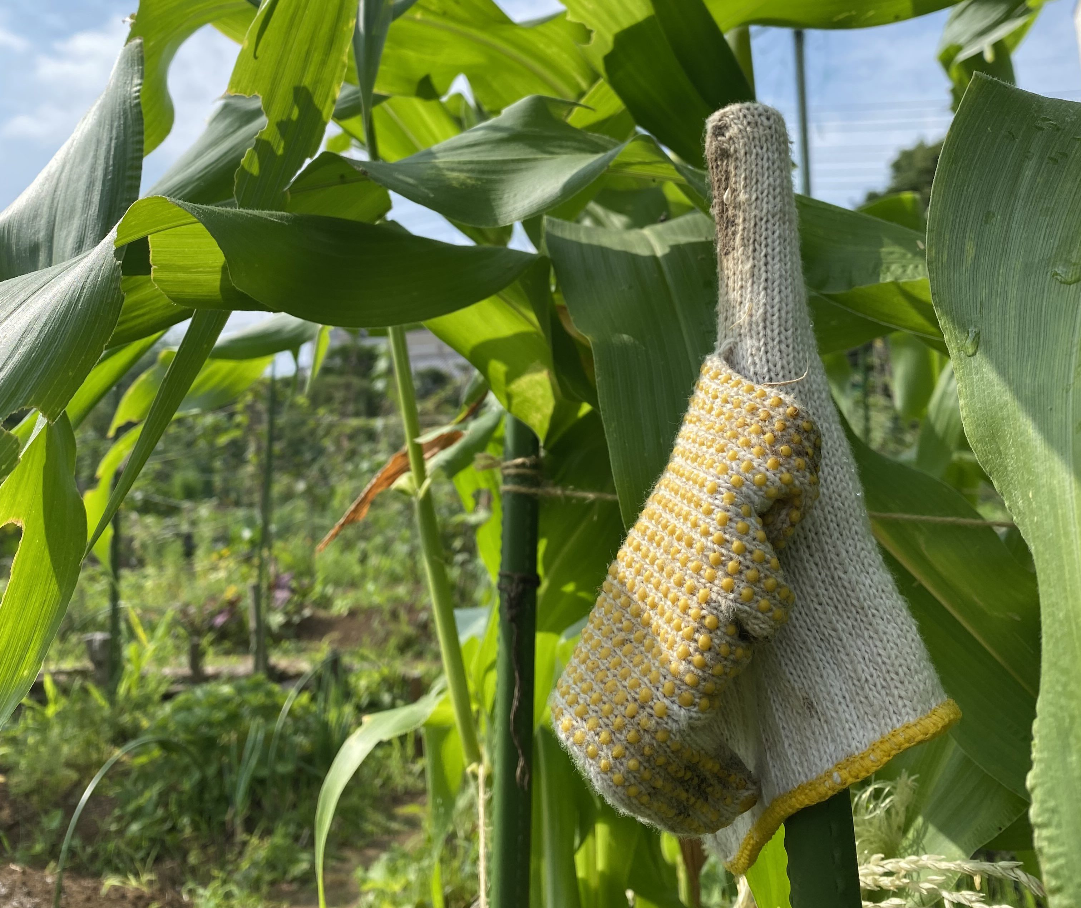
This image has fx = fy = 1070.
A string stretched from the drooping leaf at (312, 265) to the yellow yarn trim at (840, 779) would measure 11 inches.
The green stalk at (433, 552) appears at a camera distance of 25 inches.
Checking the yellow yarn trim against the drooping leaf at (312, 265), the one with less depth is the yellow yarn trim.
From the viewpoint of this photo, the point at (919, 487) is 20 inches away.
The distance from the camera to the point at (294, 227) is 16 inches.
The camera sees the point at (275, 21) at a depth of 18 inches.
